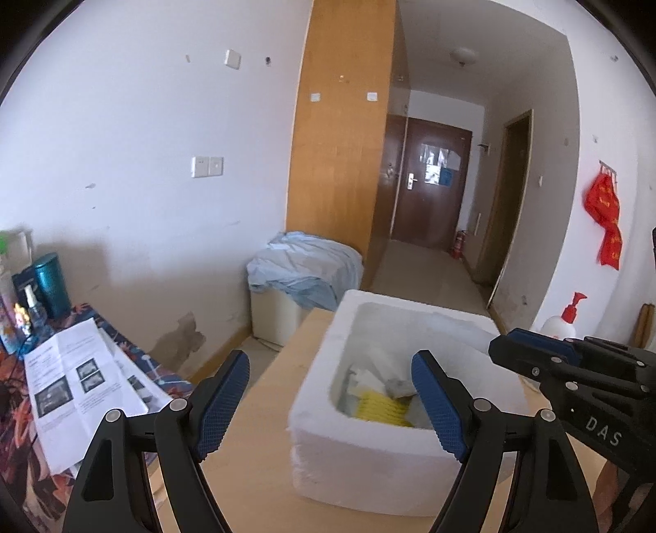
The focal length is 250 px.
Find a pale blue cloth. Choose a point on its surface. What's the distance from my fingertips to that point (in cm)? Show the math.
Where the fingertips would meet: at (329, 351), depth ≈ 13.1 cm
Pale blue cloth: at (313, 269), depth ≈ 131.0 cm
Forward = object depth − fingertip depth = 131.0 − 13.1 = 117.9 cm
Right of the fingertips ≈ -8.6 cm
Down from the fingertips ≈ -12.0 cm
Straight-line distance = √(forward² + right² + down²) = √(117.9² + (-8.6)² + (-12.0)²) = 118.8 cm
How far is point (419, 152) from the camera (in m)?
3.28
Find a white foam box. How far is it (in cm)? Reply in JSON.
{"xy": [351, 463], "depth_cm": 12.4}
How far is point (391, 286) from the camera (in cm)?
242.5
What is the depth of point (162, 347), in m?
0.86
